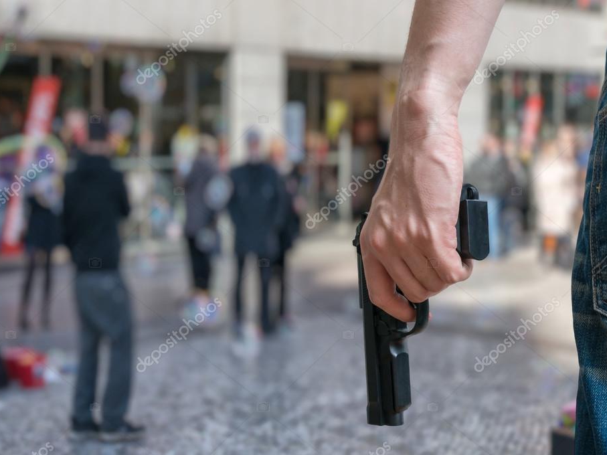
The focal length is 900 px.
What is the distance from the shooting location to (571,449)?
3806 millimetres

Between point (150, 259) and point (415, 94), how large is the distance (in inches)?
546

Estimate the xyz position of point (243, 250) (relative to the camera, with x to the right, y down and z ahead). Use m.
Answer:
(-0.60, 0.23, 8.97)

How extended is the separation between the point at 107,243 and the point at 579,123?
774 inches

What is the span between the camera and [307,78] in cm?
1805

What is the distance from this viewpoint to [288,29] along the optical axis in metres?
16.1

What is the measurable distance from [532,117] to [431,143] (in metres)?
20.8

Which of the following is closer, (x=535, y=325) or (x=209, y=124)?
(x=535, y=325)

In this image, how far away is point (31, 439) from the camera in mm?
5430

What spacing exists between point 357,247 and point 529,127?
20.5m

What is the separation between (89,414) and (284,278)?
4034 mm

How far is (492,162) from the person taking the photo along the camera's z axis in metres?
14.6

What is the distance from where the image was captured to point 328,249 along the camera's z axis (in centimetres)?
1637

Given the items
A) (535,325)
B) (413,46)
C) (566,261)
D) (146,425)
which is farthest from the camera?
(566,261)

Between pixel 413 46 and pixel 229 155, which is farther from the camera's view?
pixel 229 155

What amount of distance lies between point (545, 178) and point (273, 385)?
7.59 meters

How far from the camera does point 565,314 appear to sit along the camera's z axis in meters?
9.68

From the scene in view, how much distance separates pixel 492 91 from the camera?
815 inches

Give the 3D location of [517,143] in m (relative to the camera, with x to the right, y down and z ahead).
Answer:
(4.93, -1.93, 20.72)

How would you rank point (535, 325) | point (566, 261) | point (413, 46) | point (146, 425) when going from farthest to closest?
1. point (566, 261)
2. point (535, 325)
3. point (146, 425)
4. point (413, 46)

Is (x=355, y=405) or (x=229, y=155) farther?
(x=229, y=155)

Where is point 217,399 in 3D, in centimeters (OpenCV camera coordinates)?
(-61, 122, 637)

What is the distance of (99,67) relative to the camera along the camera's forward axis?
47.6ft
